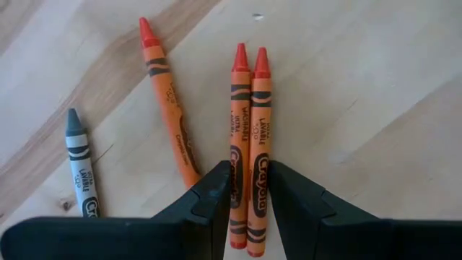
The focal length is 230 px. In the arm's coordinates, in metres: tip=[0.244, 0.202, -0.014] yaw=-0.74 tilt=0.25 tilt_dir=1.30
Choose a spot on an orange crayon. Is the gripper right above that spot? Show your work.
Orange crayon: at (241, 71)
Spot straight below the gripper: (254, 172)
Offset right in the picture ≈ -0.006 m
Offset up in the picture ≈ 0.045 m
Picture right, in the arm's axes = (cos(yaw), sin(yaw)) = (cos(-0.74), sin(-0.74)) = (0.738, -0.674)
Picture up, in the arm's axes = (-sin(yaw), cos(yaw)) = (0.674, 0.738)
Move = offset right × picture right + offset up × picture up = -0.006 × (0.738, -0.674) + 0.045 × (0.674, 0.738) = (0.026, 0.037) m
New position = tip + move = (0.244, 0.202) + (0.026, 0.037) = (0.270, 0.239) m
Length of the move = √(0.026² + 0.037²) = 0.045 m
Lined up (within 0.02 m)? 0.045 ≥ 0.02, so no
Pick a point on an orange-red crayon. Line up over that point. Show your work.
Orange-red crayon: at (153, 51)
Spot straight below the gripper: (254, 172)
Offset right in the picture ≈ -0.042 m
Offset up in the picture ≈ 0.054 m
Picture right, in the arm's axes = (cos(yaw), sin(yaw)) = (cos(-0.74), sin(-0.74)) = (0.738, -0.674)
Picture up, in the arm's axes = (-sin(yaw), cos(yaw)) = (0.674, 0.738)
Move = offset right × picture right + offset up × picture up = -0.042 × (0.738, -0.674) + 0.054 × (0.674, 0.738) = (0.005, 0.068) m
New position = tip + move = (0.244, 0.202) + (0.005, 0.068) = (0.249, 0.270) m
Length of the move = √(0.005² + 0.068²) = 0.068 m
Already lined up (within 0.02 m)? 0.068 ≥ 0.02, so no
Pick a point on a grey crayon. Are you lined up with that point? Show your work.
Grey crayon: at (77, 146)
Spot straight below the gripper: (254, 172)
Offset right in the picture ≈ -0.083 m
Offset up in the picture ≈ 0.012 m
Picture right, in the arm's axes = (cos(yaw), sin(yaw)) = (cos(-0.74), sin(-0.74)) = (0.738, -0.674)
Picture up, in the arm's axes = (-sin(yaw), cos(yaw)) = (0.674, 0.738)
Move = offset right × picture right + offset up × picture up = -0.083 × (0.738, -0.674) + 0.012 × (0.674, 0.738) = (-0.053, 0.065) m
New position = tip + move = (0.244, 0.202) + (-0.053, 0.065) = (0.191, 0.267) m
Length of the move = √((-0.053)² + 0.065²) = 0.084 m
Lined up (within 0.02 m)? 0.084 ≥ 0.02, so no
